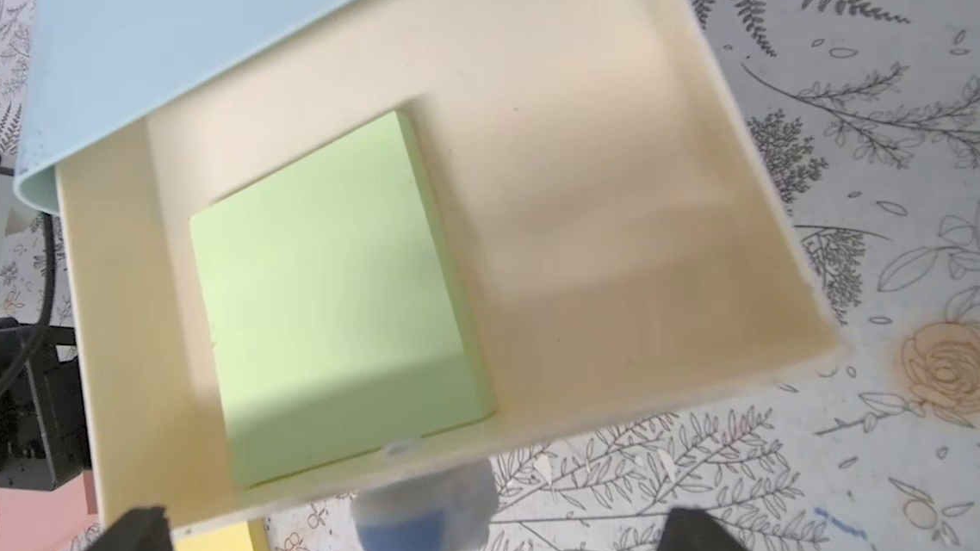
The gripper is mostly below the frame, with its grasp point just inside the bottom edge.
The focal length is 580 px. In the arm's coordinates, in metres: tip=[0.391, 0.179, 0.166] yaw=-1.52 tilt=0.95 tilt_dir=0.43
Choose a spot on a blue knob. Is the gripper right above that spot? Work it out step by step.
Blue knob: pixel (424, 523)
Spot straight below the gripper: (487, 526)
Error right in the picture ≈ -0.009 m
Error up in the picture ≈ 0.000 m
Picture right, in the arm's axes = (cos(yaw), sin(yaw)) = (cos(-1.52), sin(-1.52)) = (0.051, -0.999)
Picture up, in the arm's axes = (-sin(yaw), cos(yaw)) = (0.999, 0.051)
Move = error right × picture right + error up × picture up = -0.009 × (0.051, -0.999) + 0.000 × (0.999, 0.051) = (0.000, 0.009) m
Goal = tip + move = (0.391, 0.179) + (0.000, 0.009) = (0.391, 0.188) m
Distance to move = √(0.000² + 0.009²) = 0.009 m
Lined up (within 0.02 m)? 0.009 < 0.02, so yes
